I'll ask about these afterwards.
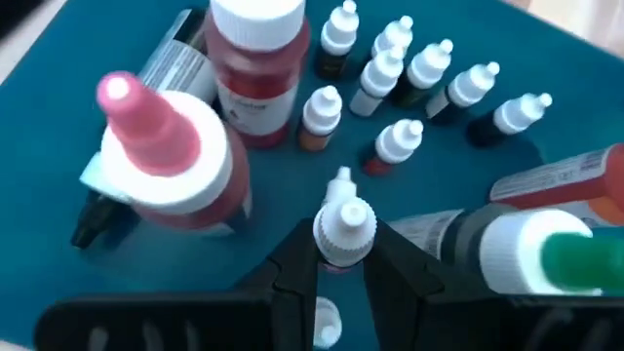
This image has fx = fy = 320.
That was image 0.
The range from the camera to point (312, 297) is 0.067 m.
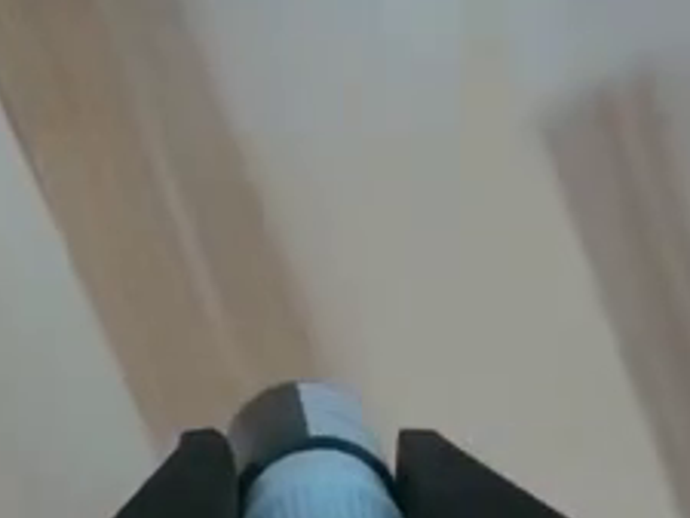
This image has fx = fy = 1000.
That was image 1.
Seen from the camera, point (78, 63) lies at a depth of 0.177 m.
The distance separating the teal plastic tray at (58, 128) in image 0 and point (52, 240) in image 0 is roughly 0.055 m.
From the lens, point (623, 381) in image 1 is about 0.199 m away.
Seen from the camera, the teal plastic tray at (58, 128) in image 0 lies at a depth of 0.156 m.
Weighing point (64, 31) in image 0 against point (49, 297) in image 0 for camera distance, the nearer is point (49, 297) in image 0.
